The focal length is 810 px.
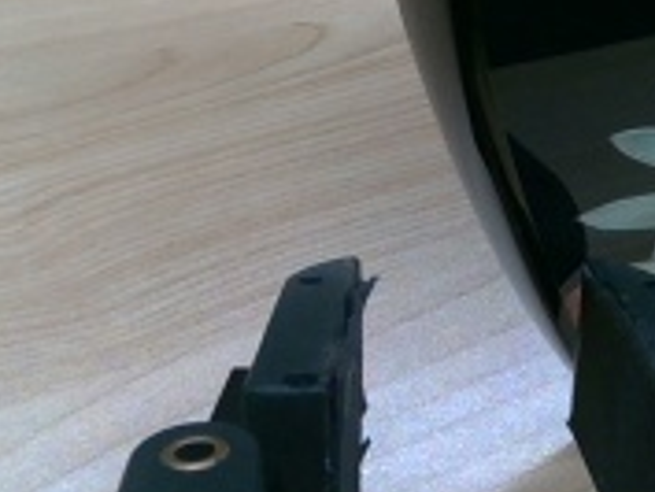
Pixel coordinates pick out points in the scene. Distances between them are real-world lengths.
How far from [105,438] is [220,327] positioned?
0.03 metres

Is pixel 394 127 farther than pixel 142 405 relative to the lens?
Yes

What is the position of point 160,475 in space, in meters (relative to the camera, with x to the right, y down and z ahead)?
(-0.014, 0.019, 0.067)

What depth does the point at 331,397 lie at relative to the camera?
75mm

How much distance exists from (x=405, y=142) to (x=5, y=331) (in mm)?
100

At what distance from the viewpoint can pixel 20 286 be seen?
16.7 cm

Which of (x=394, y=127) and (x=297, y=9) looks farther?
(x=297, y=9)

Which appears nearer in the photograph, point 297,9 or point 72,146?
point 72,146

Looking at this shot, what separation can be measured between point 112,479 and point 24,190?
74 mm

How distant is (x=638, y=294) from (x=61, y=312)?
4.54 inches

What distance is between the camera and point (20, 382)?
0.499ft

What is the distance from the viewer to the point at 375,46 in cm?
22.5

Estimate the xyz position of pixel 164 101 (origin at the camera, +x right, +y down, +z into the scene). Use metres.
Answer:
(-0.040, -0.036, 0.206)

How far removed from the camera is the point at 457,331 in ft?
0.53

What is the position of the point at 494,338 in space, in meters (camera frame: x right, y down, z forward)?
(0.034, 0.019, 0.161)

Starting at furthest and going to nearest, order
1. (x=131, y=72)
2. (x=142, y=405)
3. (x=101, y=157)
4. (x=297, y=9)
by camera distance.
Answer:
(x=297, y=9) > (x=131, y=72) > (x=101, y=157) > (x=142, y=405)

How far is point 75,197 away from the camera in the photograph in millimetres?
183

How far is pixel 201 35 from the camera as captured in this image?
0.737 feet

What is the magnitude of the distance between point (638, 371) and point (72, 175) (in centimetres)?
14.4

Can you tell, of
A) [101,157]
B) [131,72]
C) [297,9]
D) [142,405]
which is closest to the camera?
[142,405]

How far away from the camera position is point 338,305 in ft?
0.29

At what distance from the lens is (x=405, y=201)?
7.31 inches

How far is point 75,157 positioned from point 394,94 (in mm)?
80
